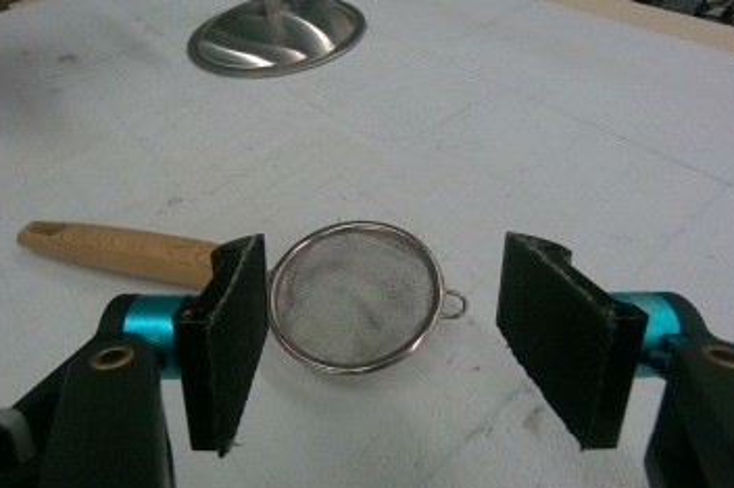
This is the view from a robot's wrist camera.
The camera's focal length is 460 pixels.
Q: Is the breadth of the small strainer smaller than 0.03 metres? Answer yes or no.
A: no
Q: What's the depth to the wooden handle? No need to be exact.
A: 0.20 metres
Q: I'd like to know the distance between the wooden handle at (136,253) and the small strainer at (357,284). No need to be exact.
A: 0.10 metres
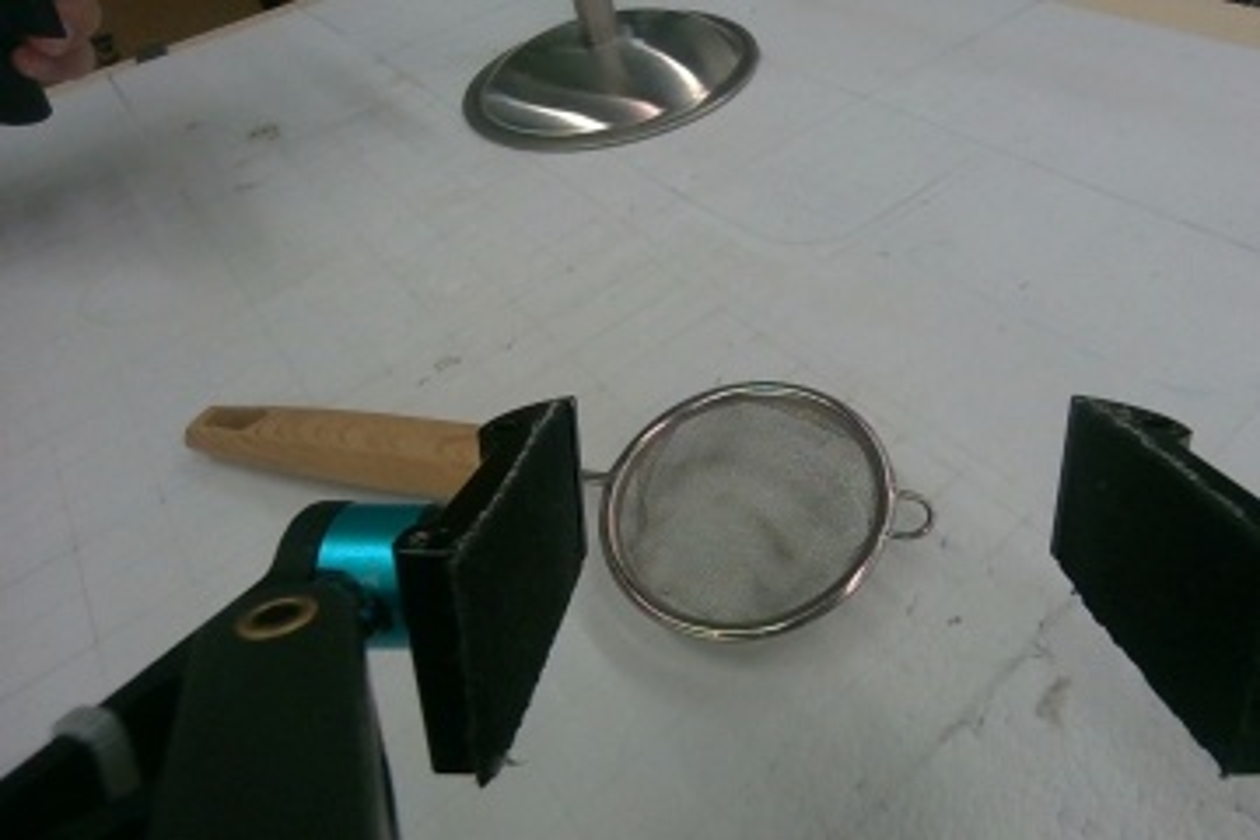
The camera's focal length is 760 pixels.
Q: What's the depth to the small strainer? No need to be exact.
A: 0.19 metres
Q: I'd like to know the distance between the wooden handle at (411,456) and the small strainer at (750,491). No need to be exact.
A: 0.09 metres
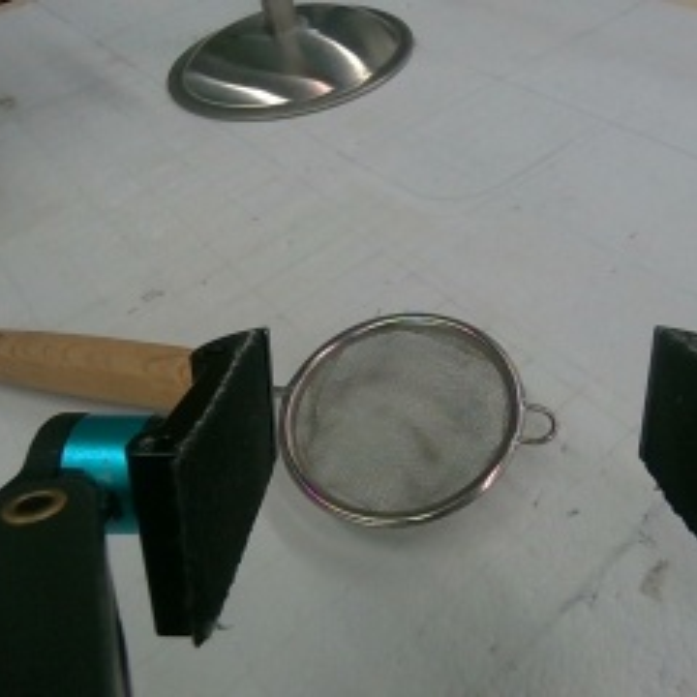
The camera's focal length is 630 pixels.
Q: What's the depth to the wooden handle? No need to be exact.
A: 0.20 metres
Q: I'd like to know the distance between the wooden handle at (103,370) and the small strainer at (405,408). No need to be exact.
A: 0.09 metres
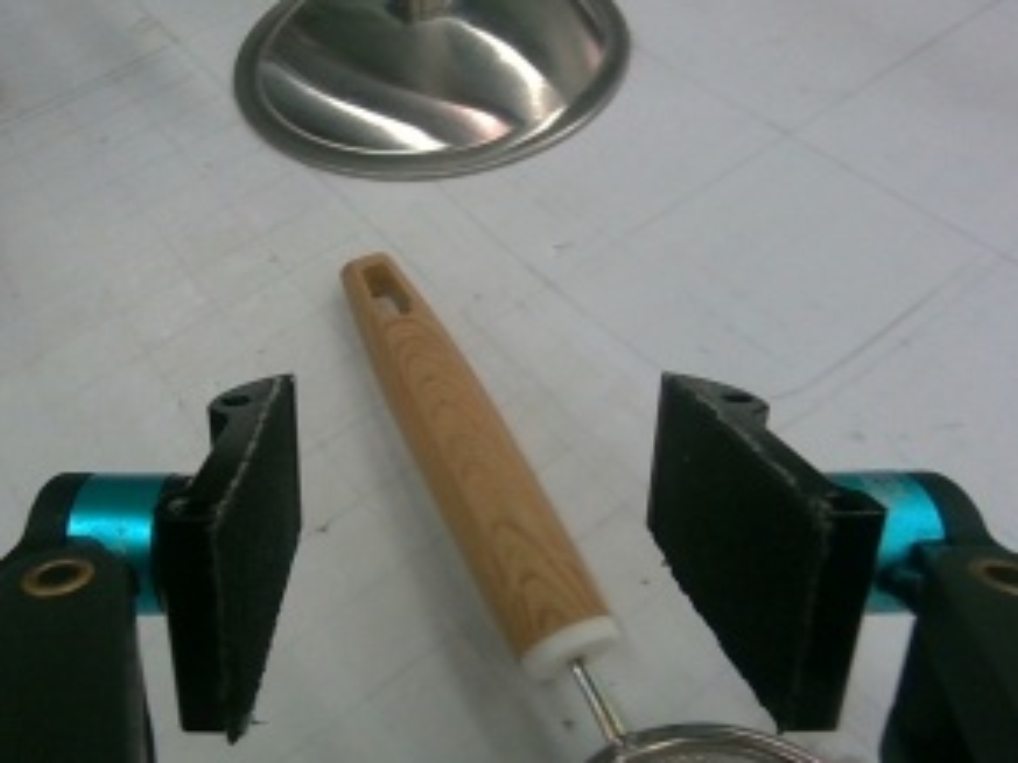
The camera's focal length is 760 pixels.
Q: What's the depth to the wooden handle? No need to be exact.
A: 0.14 metres
